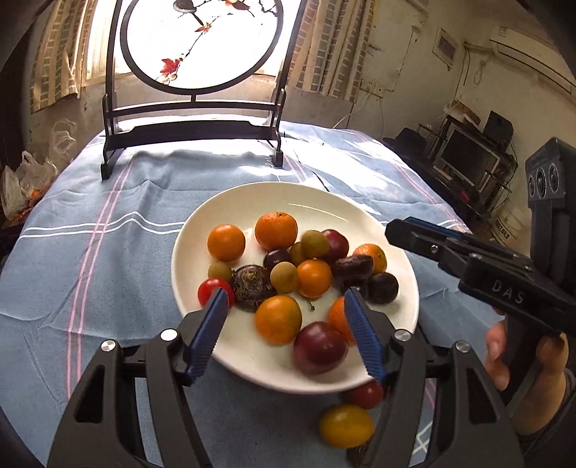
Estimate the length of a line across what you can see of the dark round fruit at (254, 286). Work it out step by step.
Real size ≈ 3.3 cm
Endpoints: (234, 294), (269, 281)
Apparent size = √((269 − 234)² + (294 − 281)²) = 37 px
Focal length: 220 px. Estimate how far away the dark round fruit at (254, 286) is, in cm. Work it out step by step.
Distance from the camera = focal length × real size / apparent size = 220 × 3.3 / 37 = 19.6 cm
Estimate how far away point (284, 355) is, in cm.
16.3
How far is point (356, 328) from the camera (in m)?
0.097
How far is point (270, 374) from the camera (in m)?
0.134
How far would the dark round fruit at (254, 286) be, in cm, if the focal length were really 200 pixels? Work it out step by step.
Distance from the camera = focal length × real size / apparent size = 200 × 3.3 / 37 = 17.8 cm
